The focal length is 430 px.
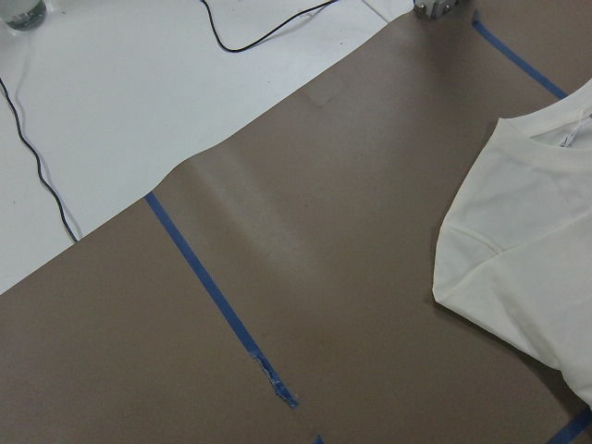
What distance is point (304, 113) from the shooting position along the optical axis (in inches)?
18.24

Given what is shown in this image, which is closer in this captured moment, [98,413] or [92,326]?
[98,413]

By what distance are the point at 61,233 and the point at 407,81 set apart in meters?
0.466

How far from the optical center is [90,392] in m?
0.387

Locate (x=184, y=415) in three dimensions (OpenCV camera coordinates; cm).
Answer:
(-9.7, 16.5, 37.1)

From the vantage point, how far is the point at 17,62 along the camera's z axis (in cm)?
67.3

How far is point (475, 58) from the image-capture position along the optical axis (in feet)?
1.523

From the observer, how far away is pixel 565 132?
1.383 feet

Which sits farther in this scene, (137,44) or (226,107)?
(137,44)

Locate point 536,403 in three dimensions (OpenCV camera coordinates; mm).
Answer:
(192, 144, 344)

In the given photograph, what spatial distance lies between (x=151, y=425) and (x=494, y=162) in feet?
1.308

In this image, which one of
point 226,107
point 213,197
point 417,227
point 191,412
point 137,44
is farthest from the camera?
point 137,44

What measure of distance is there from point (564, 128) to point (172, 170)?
39.9 centimetres

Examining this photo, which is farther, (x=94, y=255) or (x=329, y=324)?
(x=94, y=255)

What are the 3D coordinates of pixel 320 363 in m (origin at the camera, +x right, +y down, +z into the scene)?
(0.021, 0.121, 0.374)

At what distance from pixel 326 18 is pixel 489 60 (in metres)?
0.274

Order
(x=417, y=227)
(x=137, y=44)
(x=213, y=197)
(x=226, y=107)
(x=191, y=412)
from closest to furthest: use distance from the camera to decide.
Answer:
(x=191, y=412), (x=417, y=227), (x=213, y=197), (x=226, y=107), (x=137, y=44)

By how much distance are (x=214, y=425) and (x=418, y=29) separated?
0.459 m

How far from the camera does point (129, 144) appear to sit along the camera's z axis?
597 mm

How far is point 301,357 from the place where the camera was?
1.239 ft

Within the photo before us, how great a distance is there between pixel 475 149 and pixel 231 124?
0.319m

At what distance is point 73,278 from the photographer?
0.426 meters

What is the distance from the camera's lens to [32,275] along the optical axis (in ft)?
1.418
